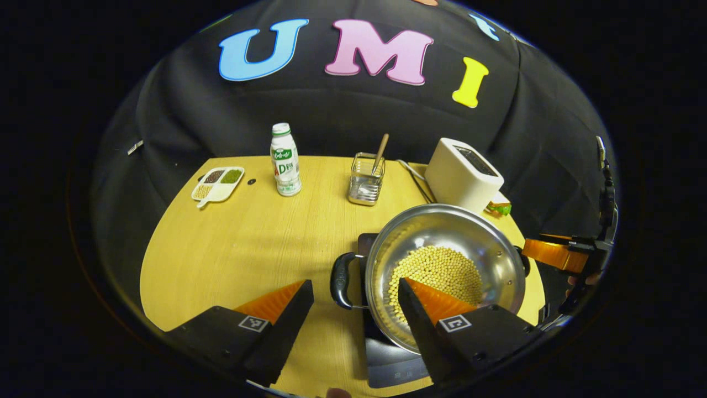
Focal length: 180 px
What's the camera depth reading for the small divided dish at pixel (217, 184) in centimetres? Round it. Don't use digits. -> forty-one centimetres
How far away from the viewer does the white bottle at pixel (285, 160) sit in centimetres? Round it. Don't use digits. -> thirty-six centimetres
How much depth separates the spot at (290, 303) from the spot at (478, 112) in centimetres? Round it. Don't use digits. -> forty-three centimetres
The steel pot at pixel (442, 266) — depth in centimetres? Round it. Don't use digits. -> twenty-five centimetres
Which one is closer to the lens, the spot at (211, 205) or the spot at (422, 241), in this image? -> the spot at (422, 241)
